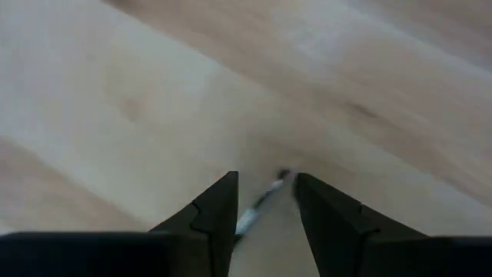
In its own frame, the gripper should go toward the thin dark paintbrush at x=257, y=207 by 0.5 cm to the left and 1.7 cm down.
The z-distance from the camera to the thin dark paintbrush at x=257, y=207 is 12.0 cm.
